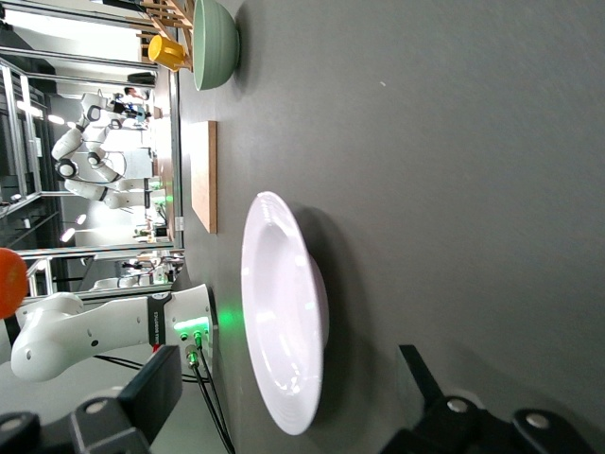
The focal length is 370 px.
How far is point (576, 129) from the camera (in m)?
0.13
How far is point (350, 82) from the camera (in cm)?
26.5
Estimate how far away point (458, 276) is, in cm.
18.2
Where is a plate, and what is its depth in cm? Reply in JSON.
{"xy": [285, 302], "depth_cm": 38.2}
